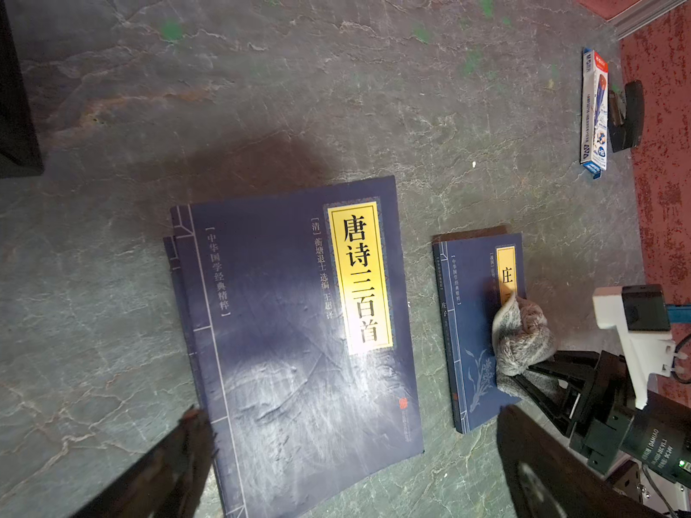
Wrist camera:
Which of these is closer to the viewer: the point at (461, 46) or the point at (115, 233)? -> The point at (115, 233), I think.
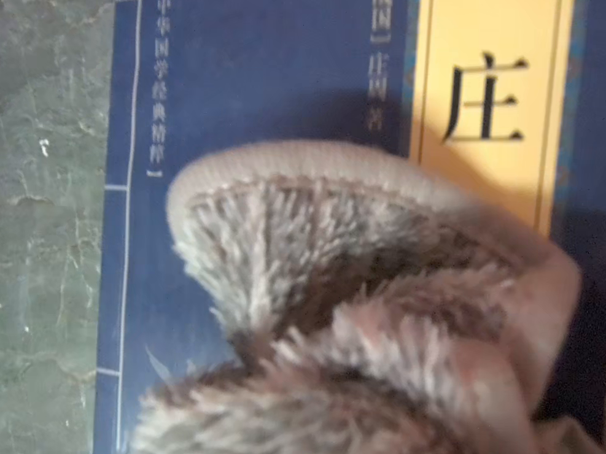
Which of these is closer to the viewer: the point at (568, 107) or the point at (129, 237)? -> The point at (568, 107), I think.
